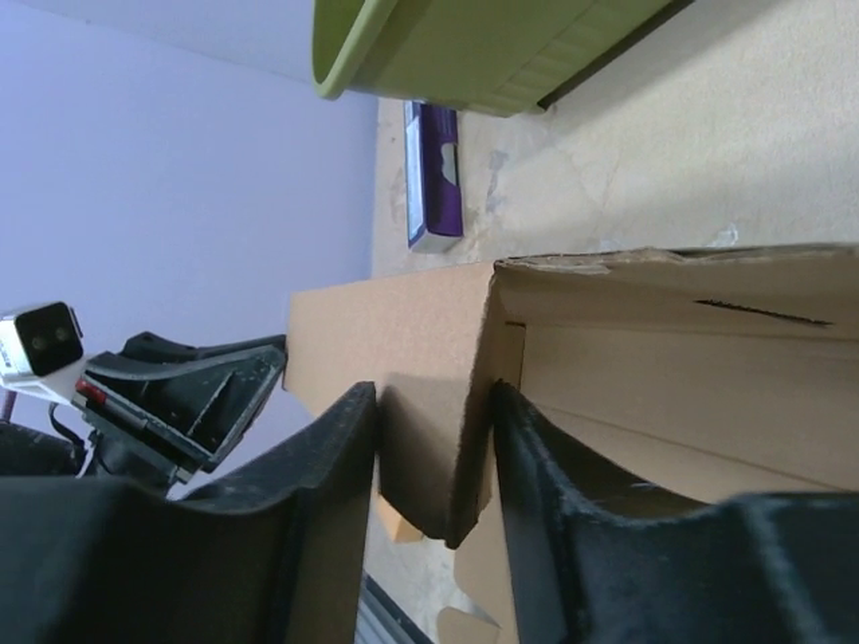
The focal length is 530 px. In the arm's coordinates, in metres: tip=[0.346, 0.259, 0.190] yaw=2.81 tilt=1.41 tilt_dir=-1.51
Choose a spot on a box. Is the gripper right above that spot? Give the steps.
Box: at (702, 368)
Where the gripper would land: (817, 418)
Offset right in the picture ≈ -0.049 m
Offset up in the picture ≈ 0.030 m
Picture right, in the arm's axes = (cos(yaw), sin(yaw)) = (cos(2.81), sin(2.81)) = (-0.946, 0.326)
Picture up, in the arm's axes = (-sin(yaw), cos(yaw)) = (-0.326, -0.946)
Move = offset right × picture right + offset up × picture up = -0.049 × (-0.946, 0.326) + 0.030 × (-0.326, -0.946) = (0.037, -0.044) m
Goal = tip + move = (0.346, 0.259) + (0.037, -0.044) = (0.383, 0.215) m
Distance to move = √(0.037² + (-0.044)²) = 0.057 m
Lined up (within 0.02 m)? 0.057 ≥ 0.02, so no
